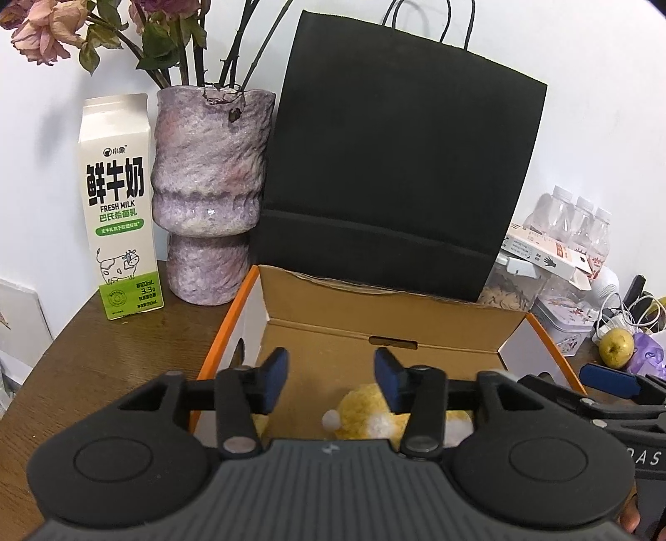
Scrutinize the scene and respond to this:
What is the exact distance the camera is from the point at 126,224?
0.250 m

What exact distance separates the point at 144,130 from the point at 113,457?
0.904ft

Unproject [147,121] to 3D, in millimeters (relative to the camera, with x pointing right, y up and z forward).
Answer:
(-172, 146, 225)

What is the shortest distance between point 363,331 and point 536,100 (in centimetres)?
31.2

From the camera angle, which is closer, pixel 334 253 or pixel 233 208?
pixel 233 208

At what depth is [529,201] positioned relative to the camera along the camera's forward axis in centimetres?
39.5

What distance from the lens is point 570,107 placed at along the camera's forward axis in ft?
1.025

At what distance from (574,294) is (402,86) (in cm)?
44.8

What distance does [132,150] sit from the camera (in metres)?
0.221

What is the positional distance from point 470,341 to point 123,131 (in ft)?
1.427

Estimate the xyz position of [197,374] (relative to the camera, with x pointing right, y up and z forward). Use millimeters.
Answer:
(-123, -89, 256)

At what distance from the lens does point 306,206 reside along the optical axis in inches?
11.38

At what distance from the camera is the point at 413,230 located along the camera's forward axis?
298mm

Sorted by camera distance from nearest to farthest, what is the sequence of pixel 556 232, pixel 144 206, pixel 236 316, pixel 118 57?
pixel 236 316
pixel 144 206
pixel 118 57
pixel 556 232

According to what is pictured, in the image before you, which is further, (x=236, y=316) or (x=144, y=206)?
(x=144, y=206)

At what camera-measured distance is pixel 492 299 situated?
0.351 meters

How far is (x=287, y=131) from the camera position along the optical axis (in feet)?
0.837
